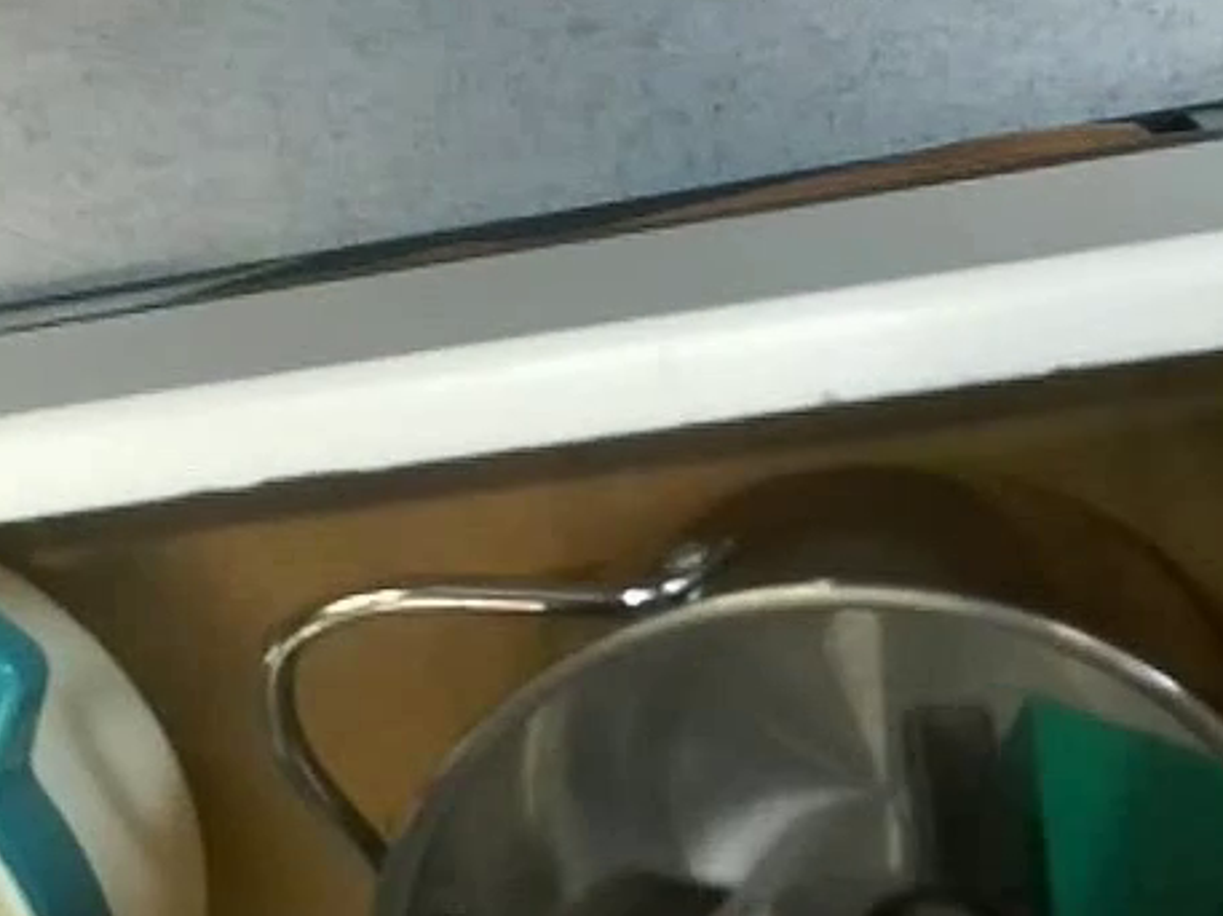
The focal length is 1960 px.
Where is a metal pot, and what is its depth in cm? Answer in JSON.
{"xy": [865, 593], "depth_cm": 23.4}
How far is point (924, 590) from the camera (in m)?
0.236
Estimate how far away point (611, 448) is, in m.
0.295
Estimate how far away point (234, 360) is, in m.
0.236
